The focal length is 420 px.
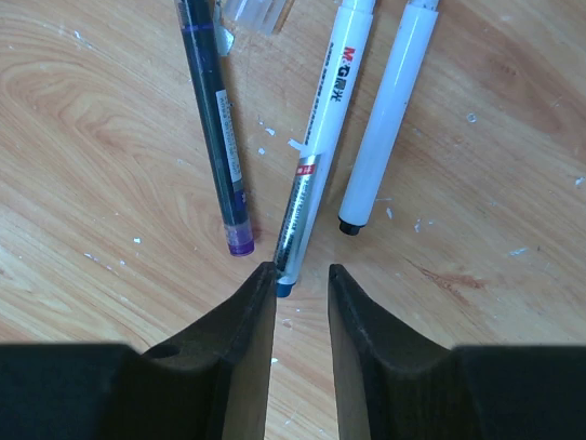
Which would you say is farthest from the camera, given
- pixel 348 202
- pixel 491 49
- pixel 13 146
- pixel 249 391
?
pixel 13 146

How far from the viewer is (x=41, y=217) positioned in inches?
6.88

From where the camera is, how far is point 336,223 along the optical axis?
0.150 meters

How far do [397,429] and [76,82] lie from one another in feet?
0.481

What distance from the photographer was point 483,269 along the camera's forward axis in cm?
14.7

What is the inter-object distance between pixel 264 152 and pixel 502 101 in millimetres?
76

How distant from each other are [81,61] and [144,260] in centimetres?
7.8

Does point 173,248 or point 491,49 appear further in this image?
point 173,248

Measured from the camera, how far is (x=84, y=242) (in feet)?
0.579

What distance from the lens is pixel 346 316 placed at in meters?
0.097

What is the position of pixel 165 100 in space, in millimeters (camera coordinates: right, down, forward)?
(-43, -40, 142)

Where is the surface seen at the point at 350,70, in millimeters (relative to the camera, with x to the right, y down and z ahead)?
(16, -42, 118)

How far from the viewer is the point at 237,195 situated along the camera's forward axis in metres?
0.144

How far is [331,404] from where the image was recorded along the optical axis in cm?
19.2

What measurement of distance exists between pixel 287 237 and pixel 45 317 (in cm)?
13.4

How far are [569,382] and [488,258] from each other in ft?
0.403

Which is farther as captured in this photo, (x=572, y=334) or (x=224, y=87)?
(x=572, y=334)

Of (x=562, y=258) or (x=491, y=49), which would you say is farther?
(x=562, y=258)

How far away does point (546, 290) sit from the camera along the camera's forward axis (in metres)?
0.146

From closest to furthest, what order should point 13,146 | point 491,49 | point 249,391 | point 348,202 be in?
point 249,391
point 491,49
point 348,202
point 13,146

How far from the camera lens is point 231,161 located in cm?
13.9

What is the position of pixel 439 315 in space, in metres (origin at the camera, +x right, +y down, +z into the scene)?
(0.056, 0.036, 0.159)

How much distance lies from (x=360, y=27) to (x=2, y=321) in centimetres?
21.4
